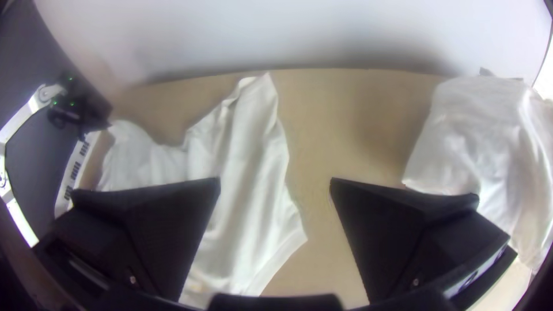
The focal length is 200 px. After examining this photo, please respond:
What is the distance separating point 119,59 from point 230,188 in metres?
0.825

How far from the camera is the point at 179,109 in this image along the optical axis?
16.52 inches

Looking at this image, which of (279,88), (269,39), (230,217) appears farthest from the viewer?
(269,39)

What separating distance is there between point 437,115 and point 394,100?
11.7 centimetres

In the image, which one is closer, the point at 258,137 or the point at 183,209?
the point at 183,209

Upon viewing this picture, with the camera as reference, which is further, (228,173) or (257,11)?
(257,11)

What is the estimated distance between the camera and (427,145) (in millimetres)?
163

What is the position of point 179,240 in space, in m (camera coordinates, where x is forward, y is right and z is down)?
(0.065, -0.040, 0.044)

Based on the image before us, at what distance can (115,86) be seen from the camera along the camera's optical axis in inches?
32.72

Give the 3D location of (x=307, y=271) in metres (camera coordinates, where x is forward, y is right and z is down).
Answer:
(0.183, 0.034, 0.159)

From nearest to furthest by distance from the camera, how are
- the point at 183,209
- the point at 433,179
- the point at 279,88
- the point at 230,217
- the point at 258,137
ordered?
the point at 183,209, the point at 433,179, the point at 230,217, the point at 258,137, the point at 279,88

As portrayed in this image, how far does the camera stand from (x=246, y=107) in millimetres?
341

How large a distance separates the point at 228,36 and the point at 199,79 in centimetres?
13.6

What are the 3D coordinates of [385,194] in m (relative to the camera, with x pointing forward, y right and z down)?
(0.064, 0.041, 0.024)

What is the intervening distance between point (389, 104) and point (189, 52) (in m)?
0.556

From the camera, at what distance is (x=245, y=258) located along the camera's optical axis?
17.7 centimetres

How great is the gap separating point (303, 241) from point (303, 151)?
12.2 cm

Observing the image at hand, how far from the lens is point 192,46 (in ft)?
1.672

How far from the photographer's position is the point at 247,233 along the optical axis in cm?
19.7

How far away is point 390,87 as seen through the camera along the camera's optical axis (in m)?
0.290

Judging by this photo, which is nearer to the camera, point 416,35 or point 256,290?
point 256,290

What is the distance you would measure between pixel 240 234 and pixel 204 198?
0.141m

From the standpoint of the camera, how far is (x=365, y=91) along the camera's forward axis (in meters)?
0.301
